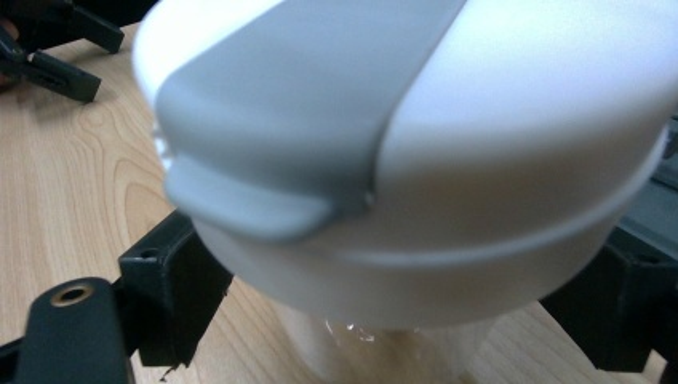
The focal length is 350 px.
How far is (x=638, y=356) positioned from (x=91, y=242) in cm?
21.1

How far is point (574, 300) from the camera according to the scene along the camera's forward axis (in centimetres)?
7.3

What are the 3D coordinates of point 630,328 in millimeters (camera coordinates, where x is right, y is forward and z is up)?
(54, 64, -25)

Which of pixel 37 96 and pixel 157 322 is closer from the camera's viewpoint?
pixel 157 322

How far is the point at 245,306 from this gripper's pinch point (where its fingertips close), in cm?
6.8

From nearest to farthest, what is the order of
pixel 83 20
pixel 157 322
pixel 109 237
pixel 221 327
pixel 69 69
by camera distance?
pixel 157 322
pixel 221 327
pixel 109 237
pixel 69 69
pixel 83 20

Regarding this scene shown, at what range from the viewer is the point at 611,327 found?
0.064 metres

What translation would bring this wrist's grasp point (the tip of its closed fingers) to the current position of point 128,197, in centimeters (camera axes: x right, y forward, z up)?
(-12.6, 8.2, 0.6)

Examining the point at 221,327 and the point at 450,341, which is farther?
the point at 221,327

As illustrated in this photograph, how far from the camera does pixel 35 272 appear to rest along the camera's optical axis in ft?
0.536

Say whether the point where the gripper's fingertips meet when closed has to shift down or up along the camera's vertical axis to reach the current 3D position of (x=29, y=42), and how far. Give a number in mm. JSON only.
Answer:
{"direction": "up", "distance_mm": 138}

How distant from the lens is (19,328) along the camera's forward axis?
0.139 meters

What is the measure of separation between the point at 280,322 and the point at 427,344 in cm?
5.9

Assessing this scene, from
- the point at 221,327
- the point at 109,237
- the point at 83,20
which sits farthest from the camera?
the point at 83,20

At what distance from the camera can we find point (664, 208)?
0.138 metres

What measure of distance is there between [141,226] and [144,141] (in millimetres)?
78

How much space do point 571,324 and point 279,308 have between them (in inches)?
3.93

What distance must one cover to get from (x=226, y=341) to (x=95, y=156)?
6.54 inches

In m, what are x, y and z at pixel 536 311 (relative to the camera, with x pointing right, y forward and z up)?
(0.077, 0.133, -0.045)

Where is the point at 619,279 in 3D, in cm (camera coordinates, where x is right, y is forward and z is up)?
(5.1, 6.2, -1.6)

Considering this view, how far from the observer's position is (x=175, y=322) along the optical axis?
0.216 feet

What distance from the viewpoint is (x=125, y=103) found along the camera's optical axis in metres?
0.267

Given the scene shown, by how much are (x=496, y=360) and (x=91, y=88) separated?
1.030 feet

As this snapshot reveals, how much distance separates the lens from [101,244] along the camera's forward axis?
172 mm

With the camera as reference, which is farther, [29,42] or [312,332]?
[29,42]

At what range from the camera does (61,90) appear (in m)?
0.256

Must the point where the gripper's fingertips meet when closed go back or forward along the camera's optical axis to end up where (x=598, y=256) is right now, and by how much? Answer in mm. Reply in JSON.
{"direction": "back", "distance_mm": 46}
